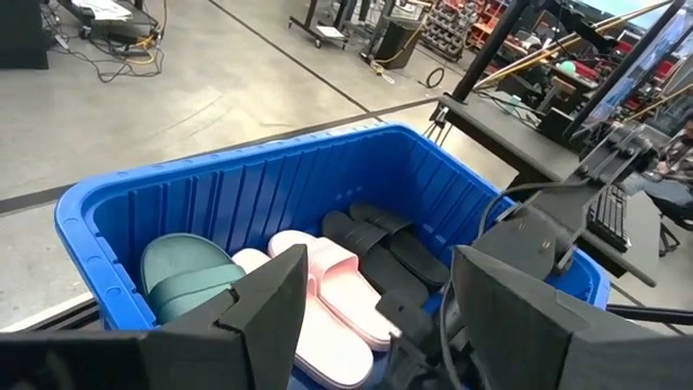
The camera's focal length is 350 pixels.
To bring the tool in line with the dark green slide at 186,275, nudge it left.
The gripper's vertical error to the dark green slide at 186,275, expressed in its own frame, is 0.131 meters down.
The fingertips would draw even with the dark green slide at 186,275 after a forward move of 0.195 meters.
